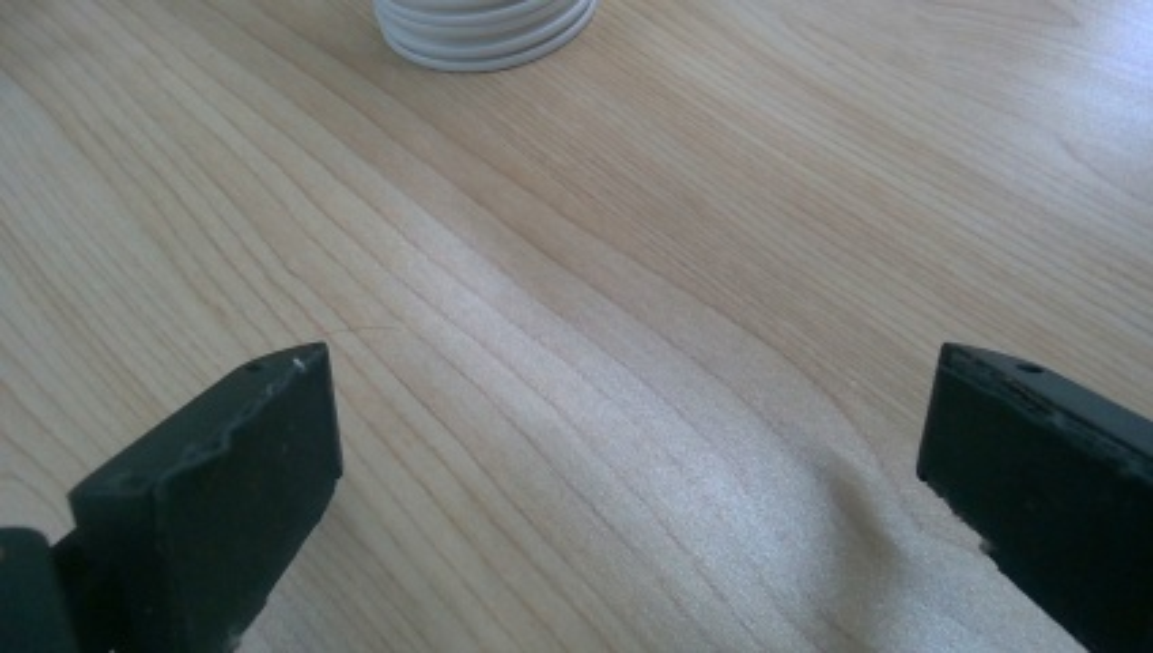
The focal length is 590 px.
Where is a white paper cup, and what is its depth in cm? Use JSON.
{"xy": [455, 34], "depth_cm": 17.0}
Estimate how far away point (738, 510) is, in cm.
11.1
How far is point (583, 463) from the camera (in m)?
0.117
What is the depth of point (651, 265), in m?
0.140
